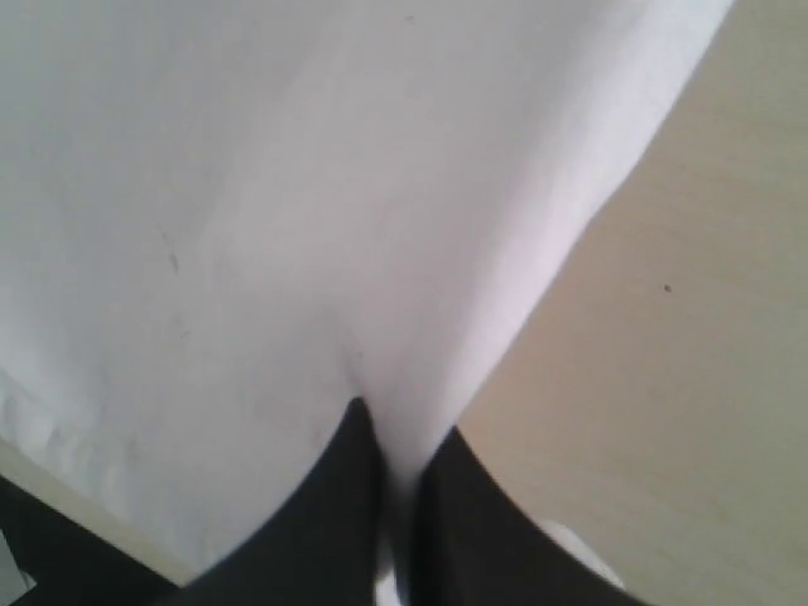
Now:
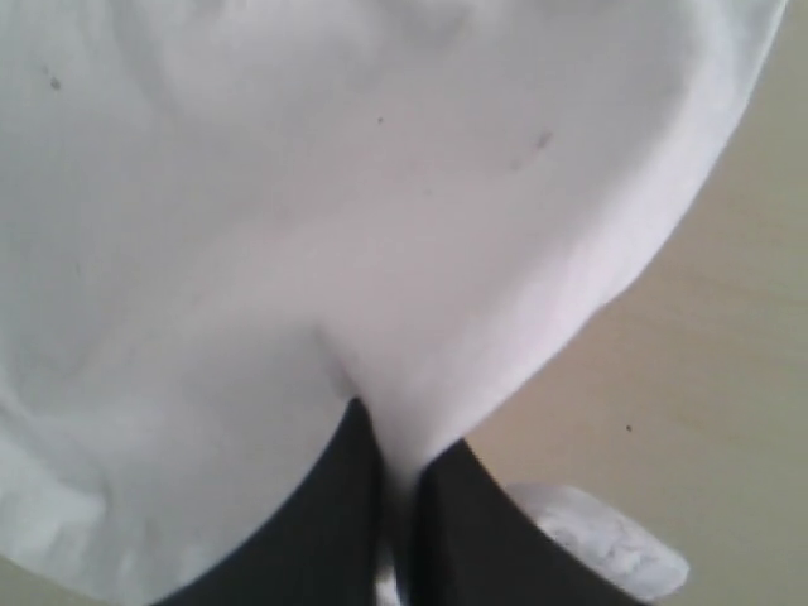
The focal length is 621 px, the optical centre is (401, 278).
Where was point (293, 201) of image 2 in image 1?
[294, 47]
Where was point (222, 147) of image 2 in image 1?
out of view
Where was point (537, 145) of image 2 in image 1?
out of view
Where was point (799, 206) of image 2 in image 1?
out of view
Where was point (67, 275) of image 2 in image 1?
[55, 142]
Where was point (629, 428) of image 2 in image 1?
[667, 288]
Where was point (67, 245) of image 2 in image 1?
[51, 108]
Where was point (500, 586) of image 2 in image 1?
on the gripper
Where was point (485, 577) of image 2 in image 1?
on the gripper
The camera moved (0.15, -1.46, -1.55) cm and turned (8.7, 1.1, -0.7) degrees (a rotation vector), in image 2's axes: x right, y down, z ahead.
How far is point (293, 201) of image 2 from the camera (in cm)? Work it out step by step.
Match in image 1: (294, 47)
Lens distortion: small
With the camera's turn undone = (294, 47) rotated by (-8.7, -1.1, 0.7) degrees = (289, 147)
Shift in y = 147 - 201 = -54 px
Pixels from centre = 147 - 278 = -131 px
Depth = (focal length · move down - pixels from centre · move ahead) / shift = (621 · (-1.46) - (-131) · (-1.55)) / (-54) = (-906.66 - 203.05) / (-54) = -1109.71 / (-54) = 20.6 cm
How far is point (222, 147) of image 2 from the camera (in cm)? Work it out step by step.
Match in image 1: out of view, so can't triangulate
Depth by eye ≈ 22.3 cm
